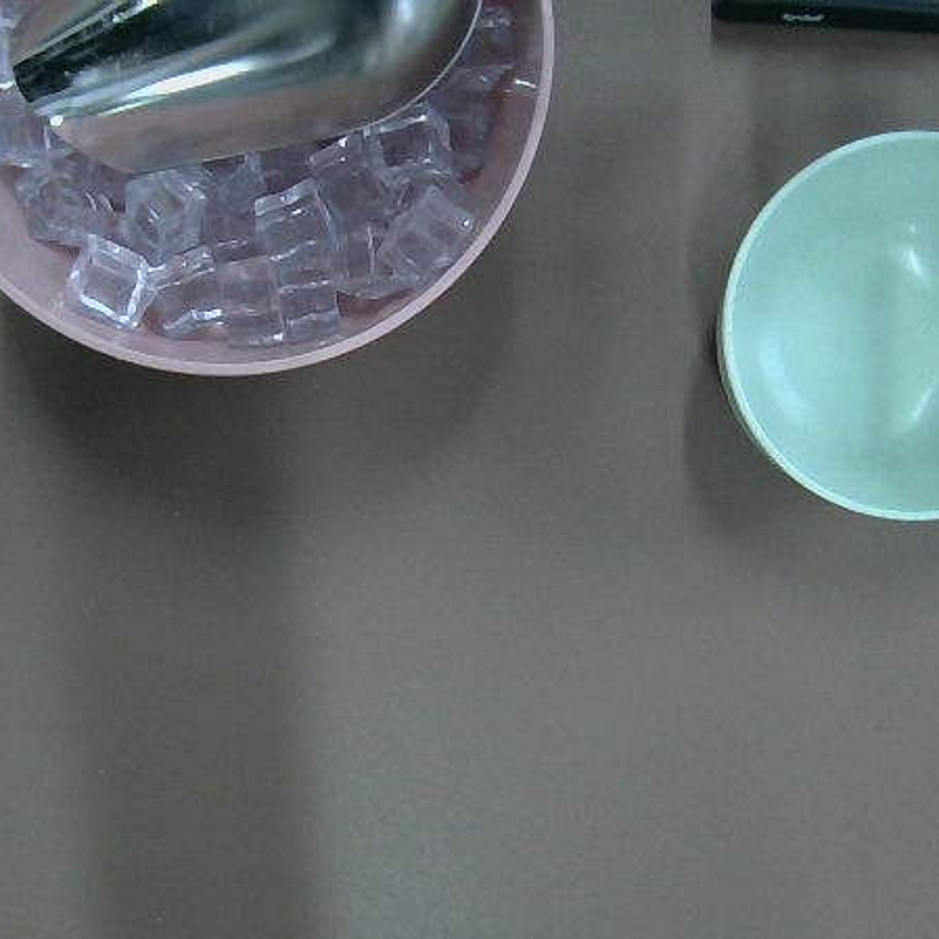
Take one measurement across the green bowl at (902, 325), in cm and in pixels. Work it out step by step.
Real size ~ 13.6 cm
Edges: (902, 132), (902, 517)
Size in pixels = 517 - 132 = 385 px
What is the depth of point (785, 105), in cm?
39.4
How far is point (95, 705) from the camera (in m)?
0.395
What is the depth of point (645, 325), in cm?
39.5
